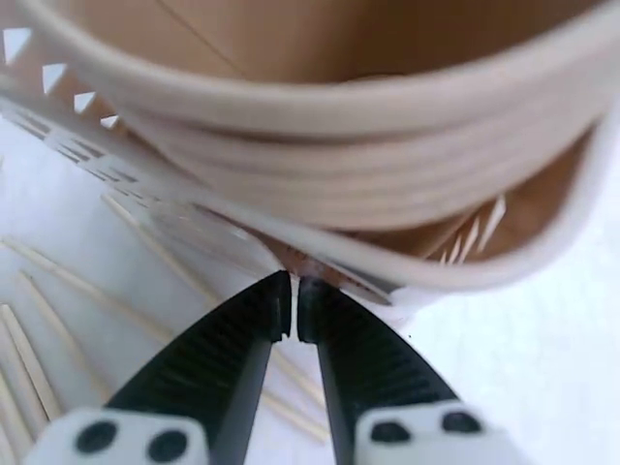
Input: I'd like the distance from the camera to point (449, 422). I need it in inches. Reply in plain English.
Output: From the lens, point (449, 422) is about 3.0 inches away.
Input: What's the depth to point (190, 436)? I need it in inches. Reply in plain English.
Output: Point (190, 436) lies at roughly 2.9 inches from the camera.
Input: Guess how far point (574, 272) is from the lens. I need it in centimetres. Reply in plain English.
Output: From the viewpoint of this photo, point (574, 272) is 20.1 centimetres away.
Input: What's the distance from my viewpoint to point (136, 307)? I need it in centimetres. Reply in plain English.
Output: The distance from the camera to point (136, 307) is 22.1 centimetres.
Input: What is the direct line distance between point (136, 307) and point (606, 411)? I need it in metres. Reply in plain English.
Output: A straight line from point (136, 307) to point (606, 411) would be 0.217 metres long.
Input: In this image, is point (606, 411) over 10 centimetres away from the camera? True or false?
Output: True
